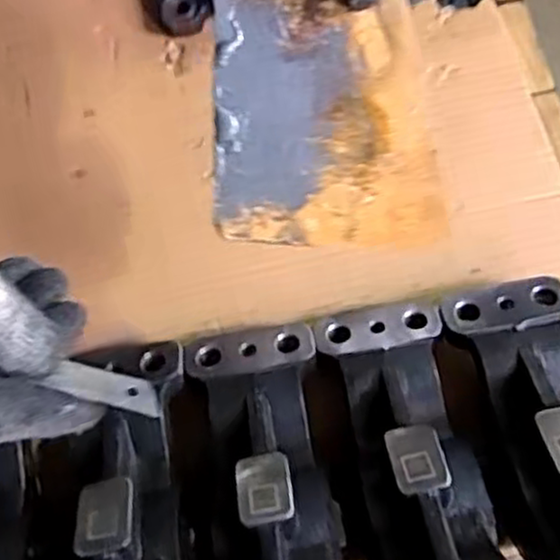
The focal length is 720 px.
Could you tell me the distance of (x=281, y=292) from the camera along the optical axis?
492 millimetres

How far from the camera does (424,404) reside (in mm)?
434

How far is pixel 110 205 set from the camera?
506 mm

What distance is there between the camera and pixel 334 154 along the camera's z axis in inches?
12.62

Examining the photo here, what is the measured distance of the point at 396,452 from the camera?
398 millimetres

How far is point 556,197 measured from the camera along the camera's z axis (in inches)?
19.97

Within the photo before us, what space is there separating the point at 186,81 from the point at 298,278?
0.174 metres

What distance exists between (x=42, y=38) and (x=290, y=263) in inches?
10.51

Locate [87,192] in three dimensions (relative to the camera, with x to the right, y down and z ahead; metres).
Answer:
(-0.137, -0.063, 0.509)

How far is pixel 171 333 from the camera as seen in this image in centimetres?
48.8

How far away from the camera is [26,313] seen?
0.970 feet

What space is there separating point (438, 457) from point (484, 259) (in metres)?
0.166

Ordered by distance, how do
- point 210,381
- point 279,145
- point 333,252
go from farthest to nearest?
1. point 333,252
2. point 210,381
3. point 279,145

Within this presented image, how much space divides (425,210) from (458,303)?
5.99 inches

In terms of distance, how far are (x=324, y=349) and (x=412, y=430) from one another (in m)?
0.082

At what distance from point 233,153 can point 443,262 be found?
23.1cm

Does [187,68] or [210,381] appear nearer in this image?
[210,381]

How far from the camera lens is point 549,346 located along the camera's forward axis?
0.434 metres

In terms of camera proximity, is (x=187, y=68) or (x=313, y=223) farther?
(x=187, y=68)

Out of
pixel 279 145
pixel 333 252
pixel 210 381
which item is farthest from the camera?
pixel 333 252

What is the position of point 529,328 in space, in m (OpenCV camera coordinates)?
(0.153, 0.028, 0.445)

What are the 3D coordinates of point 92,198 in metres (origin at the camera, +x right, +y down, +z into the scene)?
(-0.133, -0.059, 0.507)

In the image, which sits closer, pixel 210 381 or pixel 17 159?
pixel 210 381
